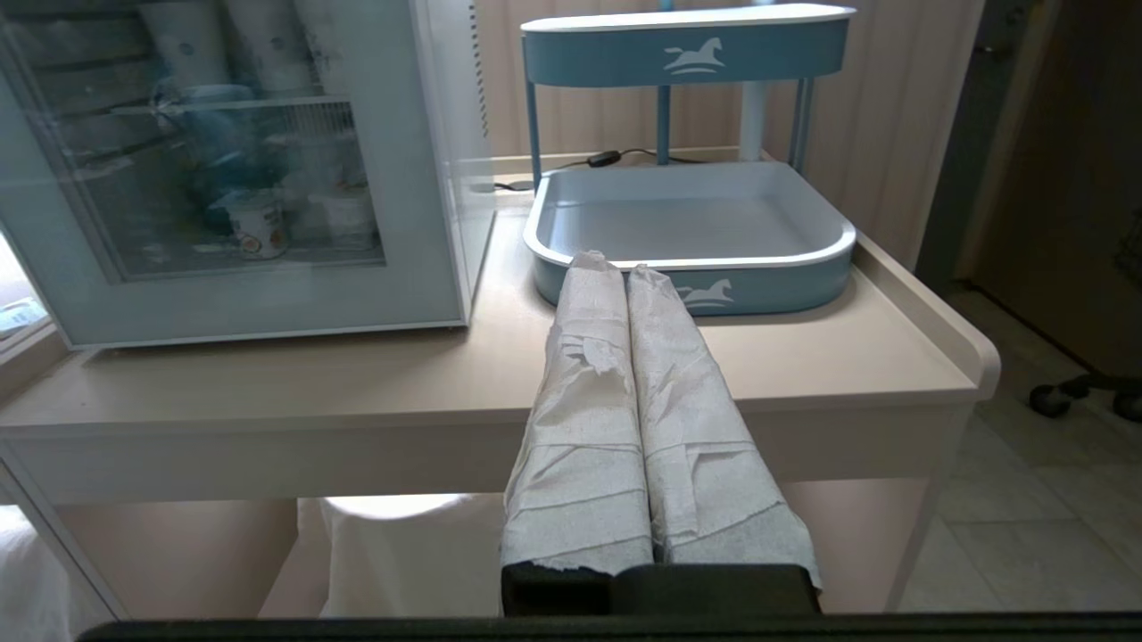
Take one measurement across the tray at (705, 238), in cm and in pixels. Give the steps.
True size ≈ 32.9 cm
Edge pixels: (528, 246), (855, 233)
Size in pixels = √((855 - 528)² + (246 - 233)²) = 327 px
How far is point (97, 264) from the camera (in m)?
0.502
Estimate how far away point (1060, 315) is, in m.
1.993
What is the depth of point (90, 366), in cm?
53.9
